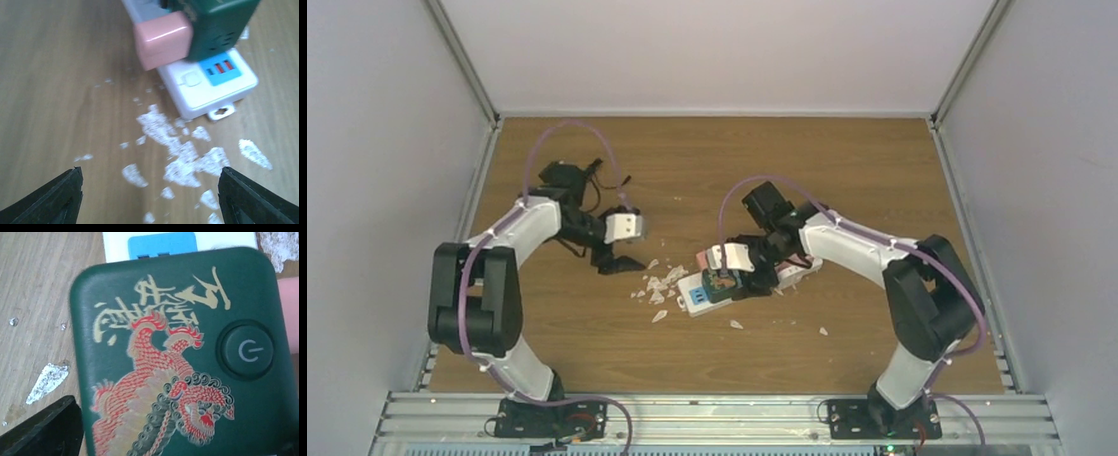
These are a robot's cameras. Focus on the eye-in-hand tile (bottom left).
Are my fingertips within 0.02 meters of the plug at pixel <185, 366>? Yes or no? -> no
